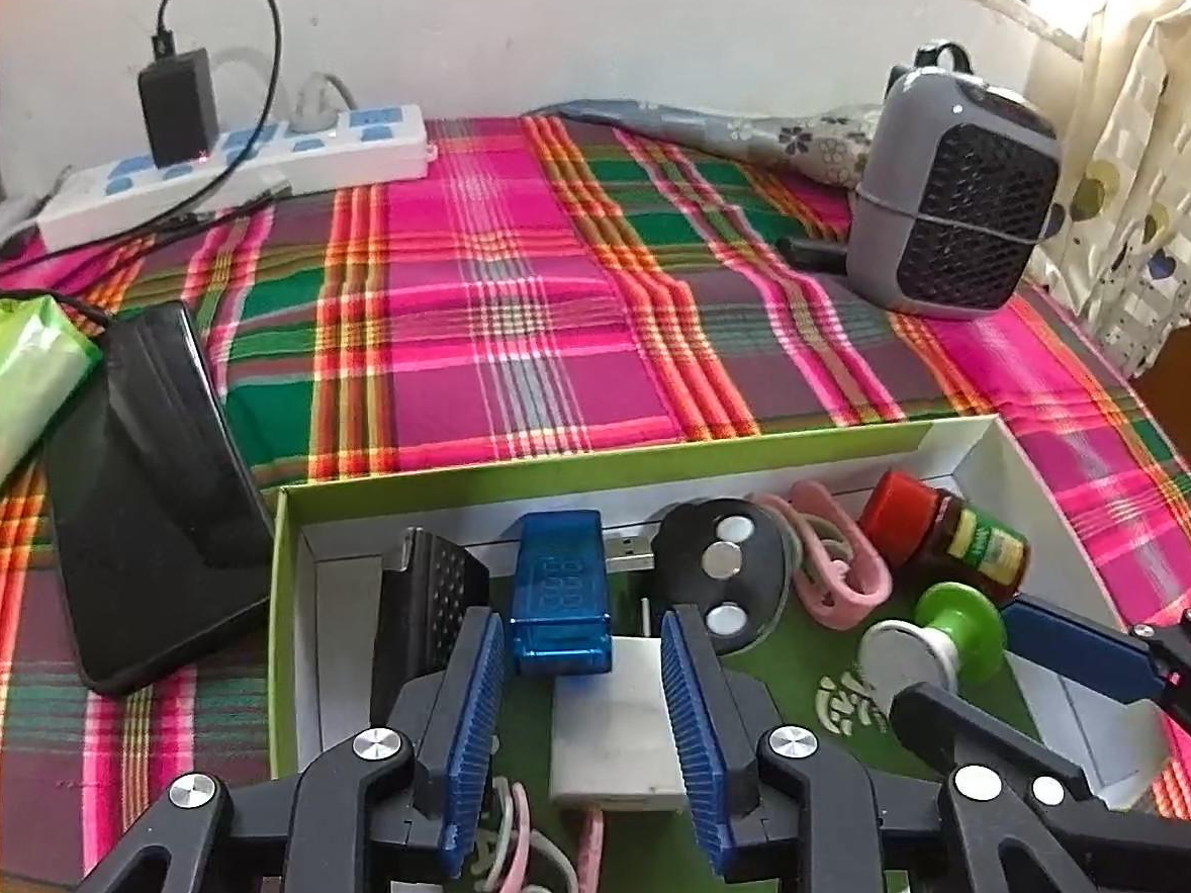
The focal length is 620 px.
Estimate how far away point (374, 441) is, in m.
0.196
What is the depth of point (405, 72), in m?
0.375
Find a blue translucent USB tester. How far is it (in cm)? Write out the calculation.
Pixel: (558, 595)
Endpoints: (512, 595), (607, 591)
Apparent size = √((607 − 512)² + (595 − 591)²) = 95 px
Actual size ≈ 2.1 cm
Depth = focal length × actual size / apparent size = 620 × 2.1 / 95 = 13.7 cm
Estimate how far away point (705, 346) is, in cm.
25.0
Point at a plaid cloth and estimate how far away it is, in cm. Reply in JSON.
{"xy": [569, 288], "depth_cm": 25.3}
